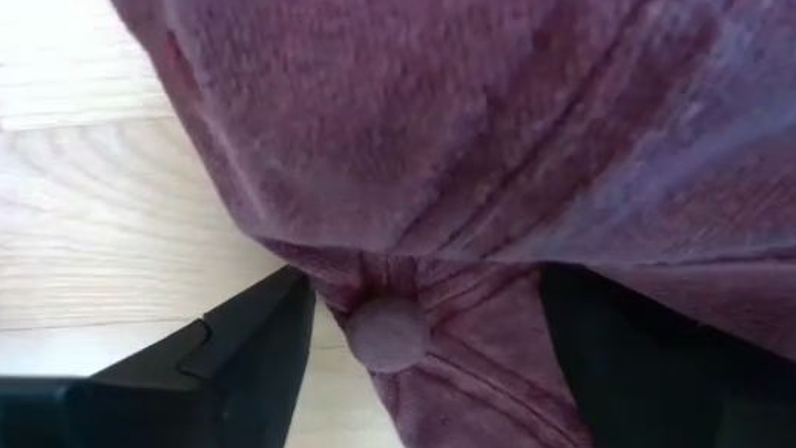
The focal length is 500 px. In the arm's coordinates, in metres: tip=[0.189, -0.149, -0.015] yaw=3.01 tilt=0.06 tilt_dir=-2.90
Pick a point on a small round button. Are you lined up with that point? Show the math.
Small round button: at (388, 333)
Spot straight below the gripper: (414, 277)
Error right in the picture ~ -0.007 m
Error up in the picture ~ -0.004 m
Picture right, in the arm's axes = (cos(yaw), sin(yaw)) = (cos(3.01), sin(3.01)) = (-0.991, 0.131)
Picture up, in the arm's axes = (-sin(yaw), cos(yaw)) = (-0.131, -0.991)
Move = error right * picture right + error up * picture up = -0.007 * (-0.991, 0.131) + (-0.004) * (-0.131, -0.991) = (0.007, 0.003) m
Goal = tip + move = (0.189, -0.149) + (0.007, 0.003) = (0.196, -0.146) m
Length of the move = sqrt(0.007**2 + 0.003**2) = 0.008 m
Lined up (within 0.02 m)? 0.008 < 0.02, so yes
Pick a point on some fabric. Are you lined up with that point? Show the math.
Fabric: at (491, 91)
Spot straight below the gripper: (414, 277)
Error right in the picture ~ 0.004 m
Error up in the picture ~ 0.045 m
Picture right, in the arm's axes = (cos(yaw), sin(yaw)) = (cos(3.01), sin(3.01)) = (-0.991, 0.131)
Picture up, in the arm's axes = (-sin(yaw), cos(yaw)) = (-0.131, -0.991)
Move = error right * picture right + error up * picture up = 0.004 * (-0.991, 0.131) + 0.045 * (-0.131, -0.991) = (-0.010, -0.044) m
Goal = tip + move = (0.189, -0.149) + (-0.010, -0.044) = (0.179, -0.193) m
Length of the move = sqrt((-0.010)**2 + (-0.044)**2) = 0.045 m
Lined up (within 0.02 m)? 0.045 >= 0.02, so no
